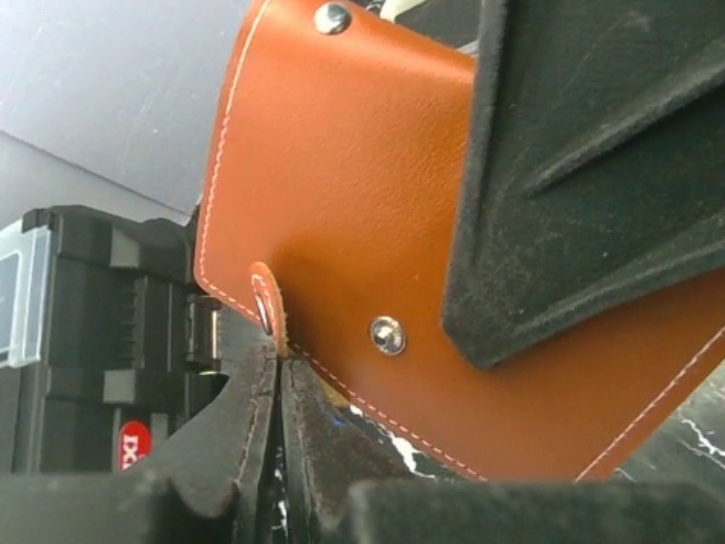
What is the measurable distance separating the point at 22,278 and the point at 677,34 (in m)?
0.467

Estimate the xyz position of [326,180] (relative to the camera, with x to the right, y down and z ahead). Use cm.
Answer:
(-0.7, -1.8, 13.1)

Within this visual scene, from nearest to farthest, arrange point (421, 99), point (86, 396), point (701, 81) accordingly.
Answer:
point (701, 81) → point (421, 99) → point (86, 396)

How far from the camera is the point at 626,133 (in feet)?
0.319

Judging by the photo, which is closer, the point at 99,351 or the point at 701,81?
the point at 701,81

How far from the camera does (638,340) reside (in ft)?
0.397

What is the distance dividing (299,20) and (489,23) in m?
0.039

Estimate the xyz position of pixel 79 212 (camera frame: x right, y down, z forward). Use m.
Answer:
(-0.209, -0.044, 0.467)

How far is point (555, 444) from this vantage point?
137 millimetres

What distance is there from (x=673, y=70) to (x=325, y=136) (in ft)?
0.192

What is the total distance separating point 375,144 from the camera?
0.407 ft

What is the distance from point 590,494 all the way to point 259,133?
109mm

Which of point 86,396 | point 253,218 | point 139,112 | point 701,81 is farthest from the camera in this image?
point 139,112

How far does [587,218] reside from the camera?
0.109 meters

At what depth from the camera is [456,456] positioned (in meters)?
0.148

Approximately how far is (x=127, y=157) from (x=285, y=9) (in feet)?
1.773

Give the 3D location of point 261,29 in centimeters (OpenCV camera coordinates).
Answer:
(-1.9, -4.5, 12.2)

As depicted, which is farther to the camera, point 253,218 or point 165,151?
point 165,151

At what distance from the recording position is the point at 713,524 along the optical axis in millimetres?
34

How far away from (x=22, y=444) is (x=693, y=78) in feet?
1.424

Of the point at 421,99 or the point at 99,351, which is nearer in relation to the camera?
the point at 421,99

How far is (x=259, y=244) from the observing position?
0.143 m

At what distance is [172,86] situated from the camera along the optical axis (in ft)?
2.005
